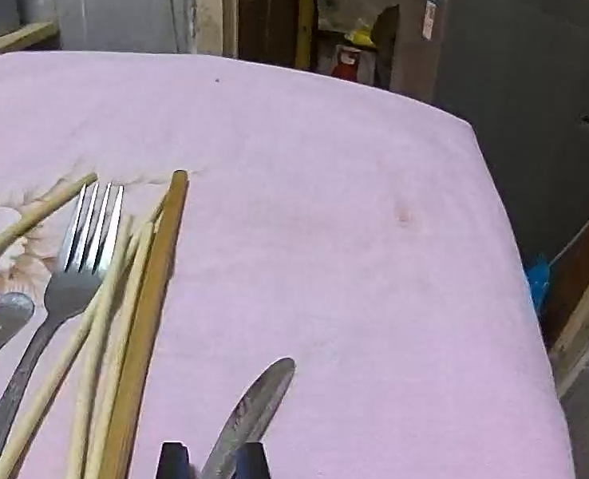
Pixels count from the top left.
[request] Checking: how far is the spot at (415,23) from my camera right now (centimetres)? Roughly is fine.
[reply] 110 cm.
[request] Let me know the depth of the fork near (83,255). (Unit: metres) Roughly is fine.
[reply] 0.19 m.
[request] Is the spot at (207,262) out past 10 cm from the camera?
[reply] Yes.
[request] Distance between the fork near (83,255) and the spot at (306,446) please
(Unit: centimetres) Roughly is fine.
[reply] 12 cm.
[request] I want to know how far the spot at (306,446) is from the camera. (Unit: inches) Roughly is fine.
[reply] 5 in.
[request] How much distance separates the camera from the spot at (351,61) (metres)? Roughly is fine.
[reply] 1.50 m.
